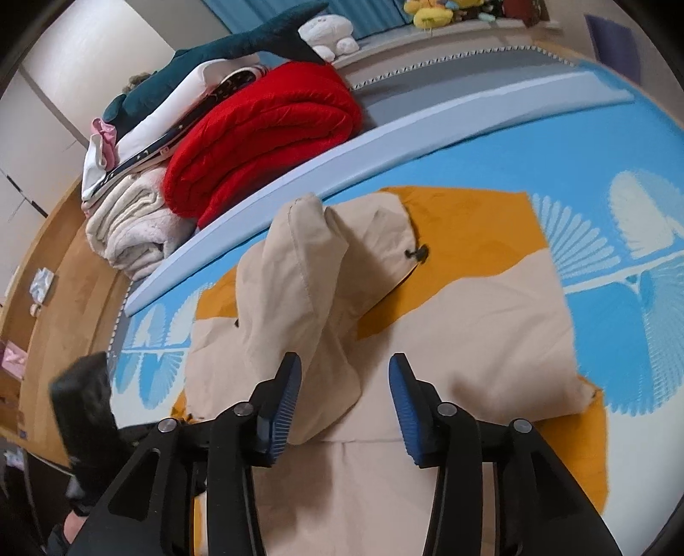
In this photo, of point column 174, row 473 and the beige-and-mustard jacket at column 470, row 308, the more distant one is the beige-and-mustard jacket at column 470, row 308.
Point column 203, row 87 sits 43.7 cm from the camera.
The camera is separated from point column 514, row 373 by 18.8 cm.
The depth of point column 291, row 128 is 49.0 cm.
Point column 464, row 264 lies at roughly 27.0 cm from the camera.
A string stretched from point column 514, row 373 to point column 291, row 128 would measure 58.3 cm.
